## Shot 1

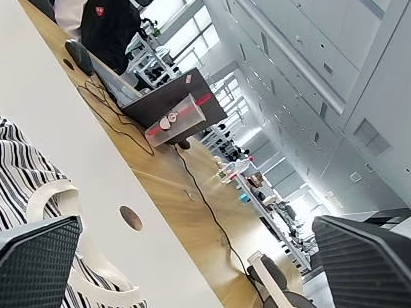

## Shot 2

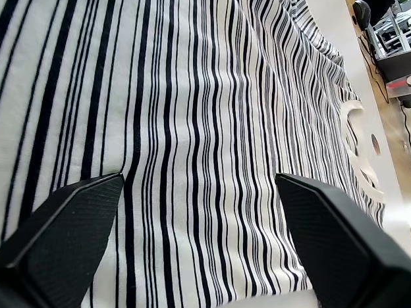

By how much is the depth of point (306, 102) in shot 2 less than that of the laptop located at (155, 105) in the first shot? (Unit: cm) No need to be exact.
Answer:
62 cm.
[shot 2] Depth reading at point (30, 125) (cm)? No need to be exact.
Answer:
8 cm.
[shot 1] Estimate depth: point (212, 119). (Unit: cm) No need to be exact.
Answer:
97 cm.
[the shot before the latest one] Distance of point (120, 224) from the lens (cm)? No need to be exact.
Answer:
40 cm.
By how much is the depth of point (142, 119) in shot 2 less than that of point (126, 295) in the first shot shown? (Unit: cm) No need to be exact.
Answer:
17 cm.
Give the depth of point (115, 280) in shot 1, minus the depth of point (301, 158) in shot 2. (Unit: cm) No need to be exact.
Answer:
8 cm.
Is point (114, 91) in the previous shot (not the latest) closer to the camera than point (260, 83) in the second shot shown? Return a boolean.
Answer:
False
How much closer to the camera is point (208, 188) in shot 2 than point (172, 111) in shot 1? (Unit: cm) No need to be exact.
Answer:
73 cm.
